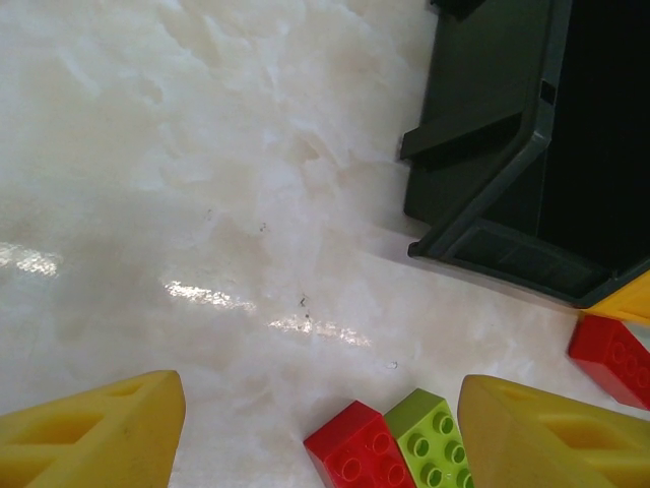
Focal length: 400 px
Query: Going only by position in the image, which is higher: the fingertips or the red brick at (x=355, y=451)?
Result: The fingertips.
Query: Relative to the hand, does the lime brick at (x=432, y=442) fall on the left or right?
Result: Right.
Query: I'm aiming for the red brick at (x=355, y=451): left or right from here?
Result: Right.
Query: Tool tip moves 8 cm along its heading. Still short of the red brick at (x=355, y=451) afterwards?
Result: No.
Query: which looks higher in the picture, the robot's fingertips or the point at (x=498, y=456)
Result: The robot's fingertips.
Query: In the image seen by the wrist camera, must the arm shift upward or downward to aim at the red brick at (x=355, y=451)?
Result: Down.
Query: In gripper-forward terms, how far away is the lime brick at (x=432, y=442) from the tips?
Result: Approx. 5.4 cm.
